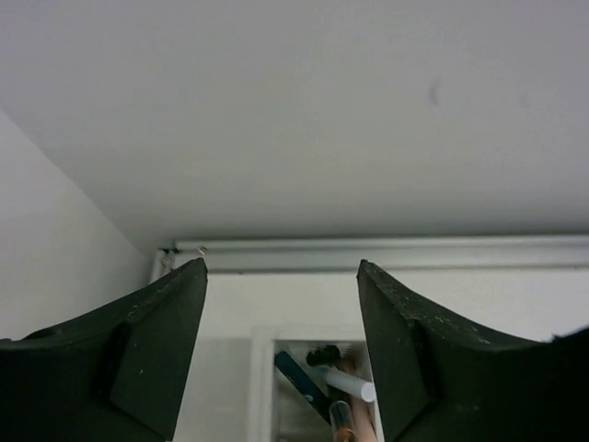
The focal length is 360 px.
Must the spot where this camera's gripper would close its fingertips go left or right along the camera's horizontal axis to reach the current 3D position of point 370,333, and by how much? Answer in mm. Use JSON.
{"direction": "right", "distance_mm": 31}

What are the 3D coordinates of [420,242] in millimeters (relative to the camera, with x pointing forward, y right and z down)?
(473, 160, 28)

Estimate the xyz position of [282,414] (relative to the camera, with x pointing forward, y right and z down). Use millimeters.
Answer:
(349, -15, 188)

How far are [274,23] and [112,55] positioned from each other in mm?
128

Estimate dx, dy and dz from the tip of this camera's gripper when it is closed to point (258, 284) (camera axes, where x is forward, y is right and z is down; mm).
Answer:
(286, -41, 58)

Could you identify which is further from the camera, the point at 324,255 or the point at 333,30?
the point at 324,255

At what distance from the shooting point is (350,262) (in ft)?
1.510

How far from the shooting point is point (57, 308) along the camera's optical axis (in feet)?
1.247

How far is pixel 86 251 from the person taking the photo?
431 millimetres

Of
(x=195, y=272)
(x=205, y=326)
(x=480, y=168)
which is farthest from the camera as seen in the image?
(x=205, y=326)

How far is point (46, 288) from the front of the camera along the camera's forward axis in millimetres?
366

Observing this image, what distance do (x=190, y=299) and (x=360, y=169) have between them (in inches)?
11.33

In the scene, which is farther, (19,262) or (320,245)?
(320,245)

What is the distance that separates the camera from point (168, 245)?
20.76 inches

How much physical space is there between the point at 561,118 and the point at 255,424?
36.3 cm

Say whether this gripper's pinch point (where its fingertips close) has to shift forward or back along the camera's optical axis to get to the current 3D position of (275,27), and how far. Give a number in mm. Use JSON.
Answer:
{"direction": "forward", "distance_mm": 104}

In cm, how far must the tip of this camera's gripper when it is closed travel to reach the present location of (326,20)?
18.9

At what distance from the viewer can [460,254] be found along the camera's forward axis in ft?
1.515

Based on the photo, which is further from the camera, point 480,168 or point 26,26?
point 480,168

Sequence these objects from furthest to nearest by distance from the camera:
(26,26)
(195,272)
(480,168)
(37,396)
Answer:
1. (480,168)
2. (26,26)
3. (195,272)
4. (37,396)

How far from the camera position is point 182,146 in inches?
14.07

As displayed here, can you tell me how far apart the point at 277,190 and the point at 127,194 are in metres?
0.179

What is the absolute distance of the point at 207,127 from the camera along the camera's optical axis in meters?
0.335

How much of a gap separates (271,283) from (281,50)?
26.3 centimetres

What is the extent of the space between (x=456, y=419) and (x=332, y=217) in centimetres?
40.0

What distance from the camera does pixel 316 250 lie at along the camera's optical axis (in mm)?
474

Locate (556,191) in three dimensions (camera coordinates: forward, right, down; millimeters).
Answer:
(412, 299, -34)
